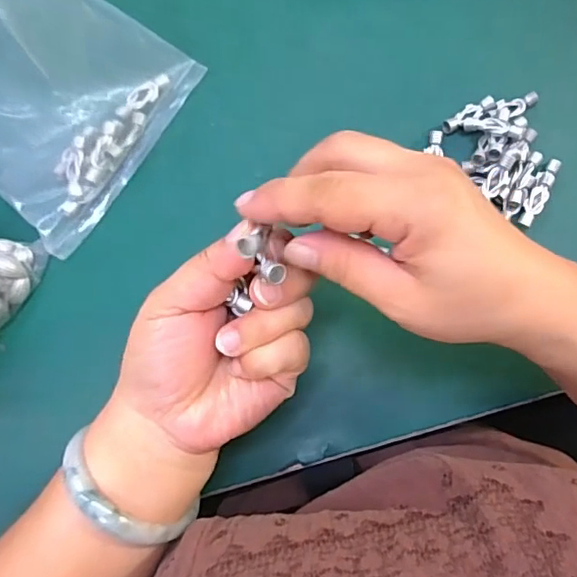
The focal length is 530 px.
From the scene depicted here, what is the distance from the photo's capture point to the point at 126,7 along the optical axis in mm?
370

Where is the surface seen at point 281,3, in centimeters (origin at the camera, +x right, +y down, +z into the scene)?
(0.0, -18.9, 36.6)

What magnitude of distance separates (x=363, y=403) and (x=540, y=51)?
26.2cm

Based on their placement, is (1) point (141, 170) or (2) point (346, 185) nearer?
(2) point (346, 185)

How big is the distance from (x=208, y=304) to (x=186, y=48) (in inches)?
8.17

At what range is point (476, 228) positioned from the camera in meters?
0.189

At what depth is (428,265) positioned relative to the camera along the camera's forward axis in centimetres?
19.3

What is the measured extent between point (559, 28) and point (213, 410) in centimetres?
32.8

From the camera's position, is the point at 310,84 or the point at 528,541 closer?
the point at 528,541

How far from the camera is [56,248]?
13.48 inches

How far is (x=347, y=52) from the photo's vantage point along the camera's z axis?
355 millimetres

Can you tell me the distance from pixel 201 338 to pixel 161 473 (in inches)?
2.53

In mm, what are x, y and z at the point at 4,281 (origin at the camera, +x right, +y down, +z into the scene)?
(-150, -3, 330)

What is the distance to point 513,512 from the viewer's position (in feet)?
0.634

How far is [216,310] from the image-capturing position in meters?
0.248

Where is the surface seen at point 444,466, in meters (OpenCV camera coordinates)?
(0.072, 0.081, 0.232)

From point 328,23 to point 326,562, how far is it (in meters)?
0.322

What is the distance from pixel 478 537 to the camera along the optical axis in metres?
0.188

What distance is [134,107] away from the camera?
1.164 ft

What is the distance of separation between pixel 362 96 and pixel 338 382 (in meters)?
0.185
